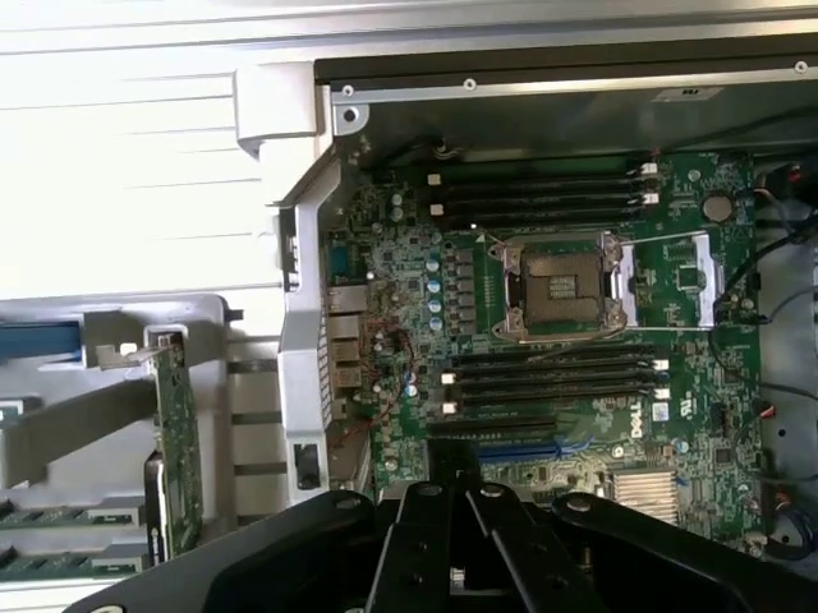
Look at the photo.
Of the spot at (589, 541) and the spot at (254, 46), the spot at (254, 46) is lower.
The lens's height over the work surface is 37.5 cm.
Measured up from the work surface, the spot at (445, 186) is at 2.3 cm.
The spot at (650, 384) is 1.7 cm above the work surface.
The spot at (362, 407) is 1.8 cm above the work surface.
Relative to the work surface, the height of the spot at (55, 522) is 2.9 cm.
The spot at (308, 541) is 28.6 cm above the work surface.
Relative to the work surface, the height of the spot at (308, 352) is 16.7 cm.
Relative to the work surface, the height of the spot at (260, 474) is 0.0 cm.
